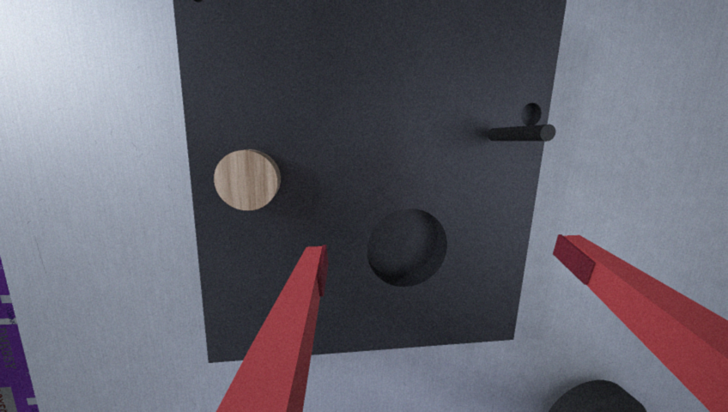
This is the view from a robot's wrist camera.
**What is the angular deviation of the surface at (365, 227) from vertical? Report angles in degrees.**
90 degrees

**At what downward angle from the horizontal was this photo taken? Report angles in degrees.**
75 degrees

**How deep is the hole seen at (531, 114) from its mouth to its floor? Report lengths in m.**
0.006 meters

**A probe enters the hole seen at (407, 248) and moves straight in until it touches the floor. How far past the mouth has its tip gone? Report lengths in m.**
0.016 meters

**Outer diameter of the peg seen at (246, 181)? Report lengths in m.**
0.031 meters

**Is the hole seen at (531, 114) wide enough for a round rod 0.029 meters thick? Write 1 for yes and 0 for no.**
0

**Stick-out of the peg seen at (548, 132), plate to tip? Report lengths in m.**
0.044 meters

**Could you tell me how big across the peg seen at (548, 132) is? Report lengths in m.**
0.008 meters

